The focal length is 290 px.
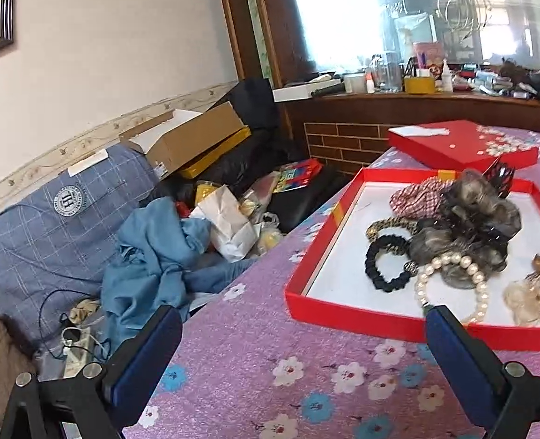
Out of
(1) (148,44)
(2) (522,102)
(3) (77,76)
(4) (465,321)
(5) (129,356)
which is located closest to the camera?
(5) (129,356)

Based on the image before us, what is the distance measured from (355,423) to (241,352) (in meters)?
0.106

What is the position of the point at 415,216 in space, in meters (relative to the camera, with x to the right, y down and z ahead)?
(0.160, -0.004, 0.290)

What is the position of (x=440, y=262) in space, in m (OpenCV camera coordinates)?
(0.144, 0.036, 0.212)

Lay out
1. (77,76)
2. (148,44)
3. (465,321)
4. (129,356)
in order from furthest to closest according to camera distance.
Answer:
(148,44) > (77,76) > (465,321) > (129,356)

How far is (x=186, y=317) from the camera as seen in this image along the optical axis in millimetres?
733

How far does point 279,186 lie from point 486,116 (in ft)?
2.631

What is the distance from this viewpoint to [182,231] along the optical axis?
816 mm

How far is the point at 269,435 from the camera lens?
0.478 ft

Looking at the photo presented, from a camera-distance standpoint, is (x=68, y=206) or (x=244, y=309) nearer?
(x=244, y=309)

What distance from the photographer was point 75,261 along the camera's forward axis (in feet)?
2.963

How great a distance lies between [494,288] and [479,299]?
23mm

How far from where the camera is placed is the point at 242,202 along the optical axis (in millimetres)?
1044

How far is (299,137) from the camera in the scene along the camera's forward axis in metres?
1.305

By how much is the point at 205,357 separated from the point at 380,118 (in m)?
0.961

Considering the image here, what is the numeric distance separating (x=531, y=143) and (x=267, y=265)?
0.655m

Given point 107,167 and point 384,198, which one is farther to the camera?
point 107,167

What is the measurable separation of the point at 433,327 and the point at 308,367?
0.410 ft

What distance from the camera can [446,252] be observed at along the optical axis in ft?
0.692

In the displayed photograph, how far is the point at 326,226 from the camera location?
0.966 ft

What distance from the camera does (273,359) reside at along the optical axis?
20.2cm

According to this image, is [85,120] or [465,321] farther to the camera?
[85,120]

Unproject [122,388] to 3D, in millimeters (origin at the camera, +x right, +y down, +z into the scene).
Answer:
(-43, 46, 62)
